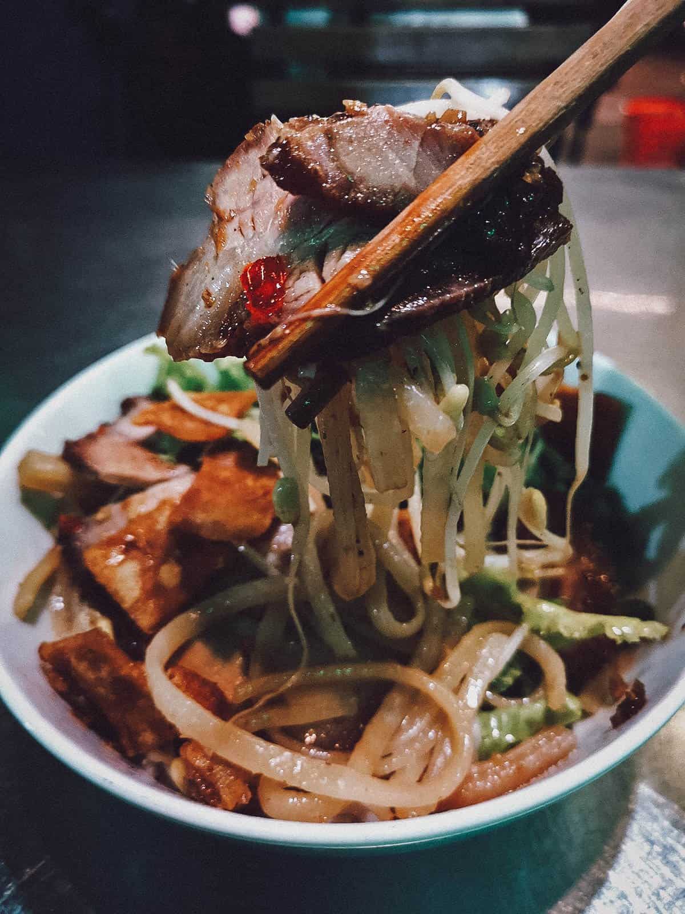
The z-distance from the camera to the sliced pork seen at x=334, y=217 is eighteen centimetres.
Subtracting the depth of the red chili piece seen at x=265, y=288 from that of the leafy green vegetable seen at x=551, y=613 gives four centimetres.
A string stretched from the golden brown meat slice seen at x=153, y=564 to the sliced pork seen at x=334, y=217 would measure nine centimetres.
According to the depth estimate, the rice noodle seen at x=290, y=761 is nineteen centimetres from the camera.
